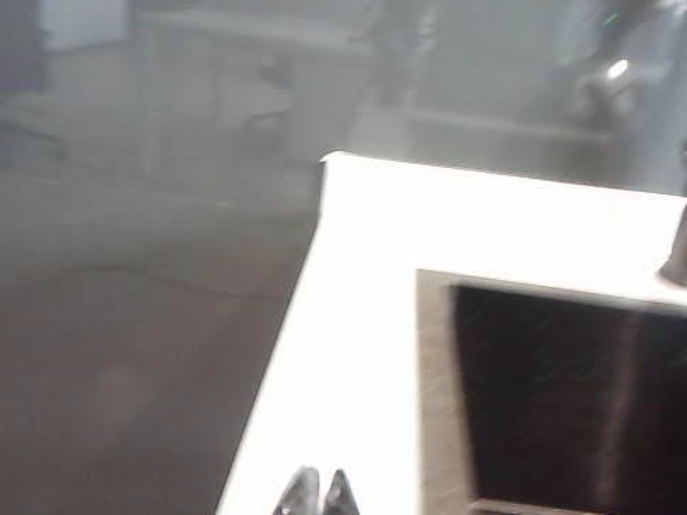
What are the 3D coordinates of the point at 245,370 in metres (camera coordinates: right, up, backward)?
(-0.108, -0.125, -0.721)

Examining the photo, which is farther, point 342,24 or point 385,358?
point 342,24

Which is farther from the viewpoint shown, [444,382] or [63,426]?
[63,426]

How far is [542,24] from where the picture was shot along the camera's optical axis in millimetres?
561

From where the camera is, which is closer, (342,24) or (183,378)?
(342,24)

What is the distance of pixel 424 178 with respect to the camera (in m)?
0.618

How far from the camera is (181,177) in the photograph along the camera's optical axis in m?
0.640

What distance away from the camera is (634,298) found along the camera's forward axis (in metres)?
0.513

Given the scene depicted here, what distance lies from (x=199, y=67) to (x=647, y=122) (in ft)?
1.394

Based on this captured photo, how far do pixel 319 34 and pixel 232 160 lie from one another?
0.148 m

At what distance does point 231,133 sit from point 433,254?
0.229 meters

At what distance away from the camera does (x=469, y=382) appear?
0.541m

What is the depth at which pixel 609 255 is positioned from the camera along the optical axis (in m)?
0.604

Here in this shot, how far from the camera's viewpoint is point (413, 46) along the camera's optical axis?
57.6cm

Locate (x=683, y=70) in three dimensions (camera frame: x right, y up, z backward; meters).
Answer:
(0.313, 0.172, -0.564)

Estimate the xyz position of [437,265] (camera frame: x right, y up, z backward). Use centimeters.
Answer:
(7.9, -0.7, -53.2)

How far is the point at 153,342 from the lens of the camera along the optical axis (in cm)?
71.6

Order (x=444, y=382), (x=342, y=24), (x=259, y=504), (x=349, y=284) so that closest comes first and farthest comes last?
(x=259, y=504) < (x=444, y=382) < (x=349, y=284) < (x=342, y=24)

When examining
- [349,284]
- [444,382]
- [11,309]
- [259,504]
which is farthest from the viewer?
[11,309]

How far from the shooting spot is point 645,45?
22.02 inches

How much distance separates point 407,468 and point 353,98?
1.288 ft

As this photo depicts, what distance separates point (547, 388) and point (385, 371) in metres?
0.226

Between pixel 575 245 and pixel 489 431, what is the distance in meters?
0.202
